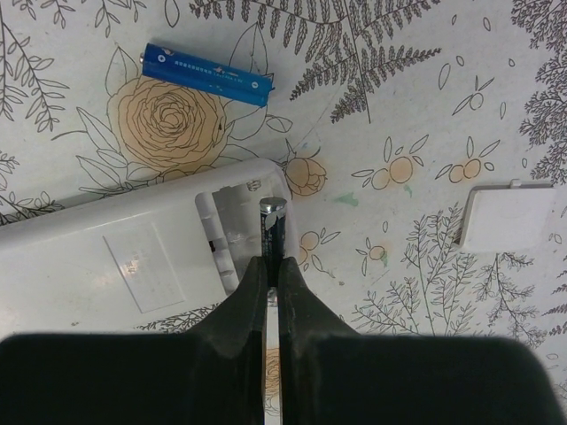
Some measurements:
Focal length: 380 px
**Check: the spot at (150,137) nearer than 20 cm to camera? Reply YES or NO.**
YES

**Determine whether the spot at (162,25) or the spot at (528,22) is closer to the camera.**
The spot at (162,25)

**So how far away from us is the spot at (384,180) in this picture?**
17.0 cm

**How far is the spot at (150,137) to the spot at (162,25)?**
3.8 cm

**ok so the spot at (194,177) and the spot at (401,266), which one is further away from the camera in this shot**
The spot at (401,266)

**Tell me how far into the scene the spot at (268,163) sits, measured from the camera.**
14.2 cm

